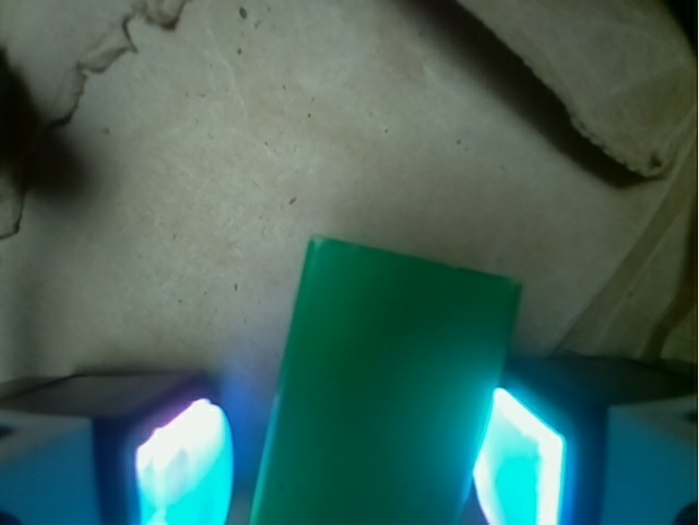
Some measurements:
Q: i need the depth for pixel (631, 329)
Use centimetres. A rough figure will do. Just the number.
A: 6
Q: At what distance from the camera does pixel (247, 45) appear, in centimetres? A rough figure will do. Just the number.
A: 6
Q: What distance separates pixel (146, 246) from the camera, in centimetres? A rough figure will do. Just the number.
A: 6
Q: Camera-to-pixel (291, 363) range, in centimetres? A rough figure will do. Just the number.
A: 5
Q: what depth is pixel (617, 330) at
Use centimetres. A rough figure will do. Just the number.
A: 6
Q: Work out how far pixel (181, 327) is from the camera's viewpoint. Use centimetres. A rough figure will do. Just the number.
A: 6
